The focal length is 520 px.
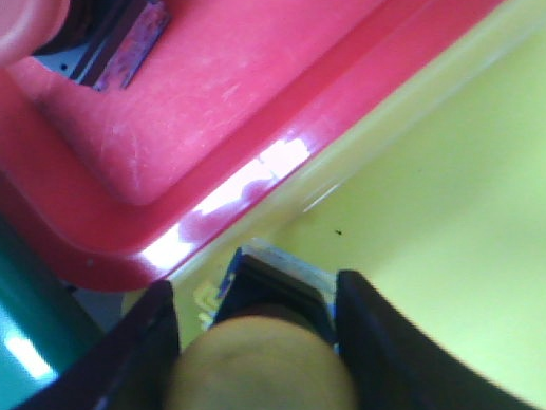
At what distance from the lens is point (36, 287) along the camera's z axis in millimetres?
139

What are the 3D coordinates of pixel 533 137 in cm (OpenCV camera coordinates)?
(8.6, -2.2, 17.6)

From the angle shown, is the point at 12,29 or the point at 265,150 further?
the point at 265,150

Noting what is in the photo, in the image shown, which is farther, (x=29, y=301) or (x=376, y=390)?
(x=29, y=301)

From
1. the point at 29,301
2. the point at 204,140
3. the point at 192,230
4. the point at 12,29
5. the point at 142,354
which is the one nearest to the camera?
the point at 142,354

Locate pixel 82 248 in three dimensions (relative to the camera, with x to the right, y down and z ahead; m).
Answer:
(-0.062, 0.014, 0.168)

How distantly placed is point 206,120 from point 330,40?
5.1cm

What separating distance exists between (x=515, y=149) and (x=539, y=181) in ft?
0.04

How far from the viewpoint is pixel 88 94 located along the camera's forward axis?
189mm

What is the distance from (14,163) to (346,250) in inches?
4.65

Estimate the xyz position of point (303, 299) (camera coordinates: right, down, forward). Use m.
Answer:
(0.008, 0.023, 0.132)

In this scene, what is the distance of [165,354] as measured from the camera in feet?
0.32

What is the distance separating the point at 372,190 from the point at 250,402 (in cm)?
11.0

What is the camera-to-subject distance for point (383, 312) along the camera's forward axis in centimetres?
9.5

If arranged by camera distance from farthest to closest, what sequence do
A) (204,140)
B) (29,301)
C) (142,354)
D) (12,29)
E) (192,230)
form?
1. (204,140)
2. (192,230)
3. (29,301)
4. (12,29)
5. (142,354)

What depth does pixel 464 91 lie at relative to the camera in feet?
0.58

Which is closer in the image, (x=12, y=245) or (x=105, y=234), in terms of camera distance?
(x=12, y=245)

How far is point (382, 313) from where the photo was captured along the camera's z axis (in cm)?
9.5

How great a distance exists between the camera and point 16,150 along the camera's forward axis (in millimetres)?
173

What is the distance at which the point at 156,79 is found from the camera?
0.18 metres

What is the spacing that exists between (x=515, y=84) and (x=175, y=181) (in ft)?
0.40

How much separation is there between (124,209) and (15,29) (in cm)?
9.0

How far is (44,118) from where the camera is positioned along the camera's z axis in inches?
7.55
